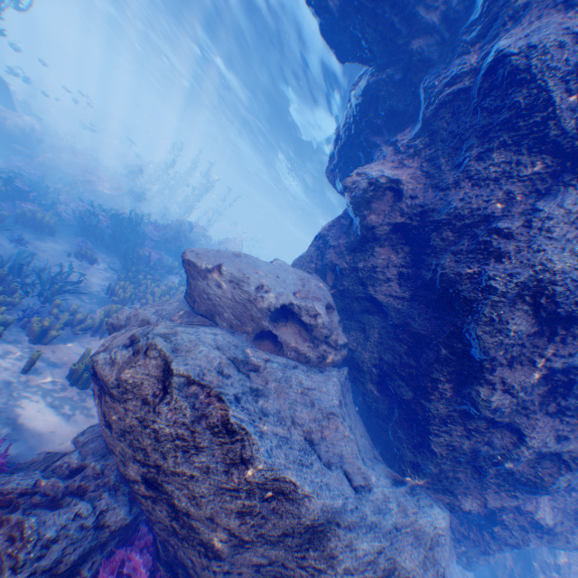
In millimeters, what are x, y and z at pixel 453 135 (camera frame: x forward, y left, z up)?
(5164, -2945, 2735)

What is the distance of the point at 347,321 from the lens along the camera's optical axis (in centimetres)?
725

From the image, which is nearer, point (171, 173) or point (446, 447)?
point (446, 447)

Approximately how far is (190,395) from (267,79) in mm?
18646

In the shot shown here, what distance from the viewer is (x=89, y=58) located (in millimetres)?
77625

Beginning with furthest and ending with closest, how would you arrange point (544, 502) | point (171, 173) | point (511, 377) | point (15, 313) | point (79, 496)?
point (171, 173) → point (15, 313) → point (544, 502) → point (511, 377) → point (79, 496)

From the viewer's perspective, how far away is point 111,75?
7344cm

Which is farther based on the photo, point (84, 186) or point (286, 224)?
point (286, 224)

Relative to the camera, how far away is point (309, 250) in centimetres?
866

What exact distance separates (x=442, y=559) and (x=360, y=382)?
3.19 meters

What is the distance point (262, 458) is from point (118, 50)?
57.0 metres

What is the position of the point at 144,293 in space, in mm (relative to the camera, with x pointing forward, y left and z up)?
(11148, 5557, -157)

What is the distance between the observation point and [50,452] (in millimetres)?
4695

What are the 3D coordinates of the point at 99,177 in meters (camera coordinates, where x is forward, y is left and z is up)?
(19.05, 12.47, 7.35)

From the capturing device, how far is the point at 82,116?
42781 mm

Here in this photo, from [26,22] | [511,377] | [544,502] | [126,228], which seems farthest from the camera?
[26,22]

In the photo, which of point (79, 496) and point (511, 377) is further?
point (511, 377)

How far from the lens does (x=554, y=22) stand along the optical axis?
3.90 metres

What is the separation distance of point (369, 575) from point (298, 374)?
3027 mm

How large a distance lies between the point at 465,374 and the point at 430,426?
4.19ft

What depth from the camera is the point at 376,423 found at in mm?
7066

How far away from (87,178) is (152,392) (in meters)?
20.3

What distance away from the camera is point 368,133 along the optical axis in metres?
6.99
